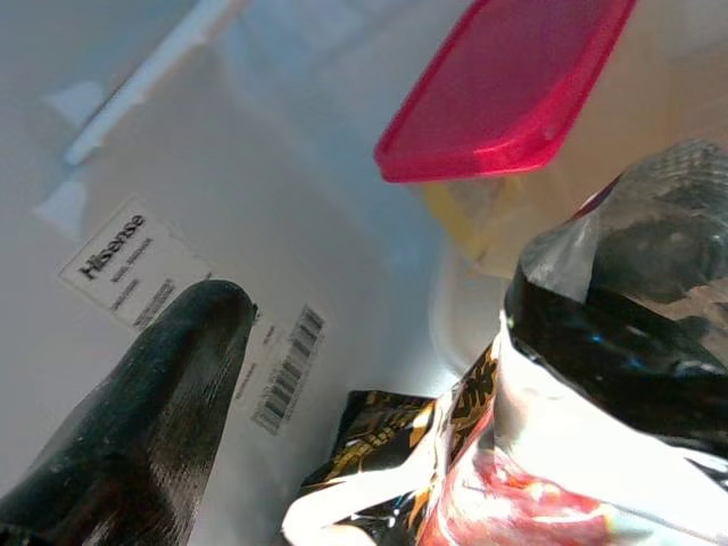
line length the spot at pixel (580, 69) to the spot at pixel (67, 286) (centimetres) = 17
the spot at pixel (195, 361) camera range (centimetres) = 7
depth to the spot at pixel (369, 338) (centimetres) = 26
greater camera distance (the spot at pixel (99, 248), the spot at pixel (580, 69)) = spot at pixel (99, 248)
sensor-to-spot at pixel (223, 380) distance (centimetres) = 8
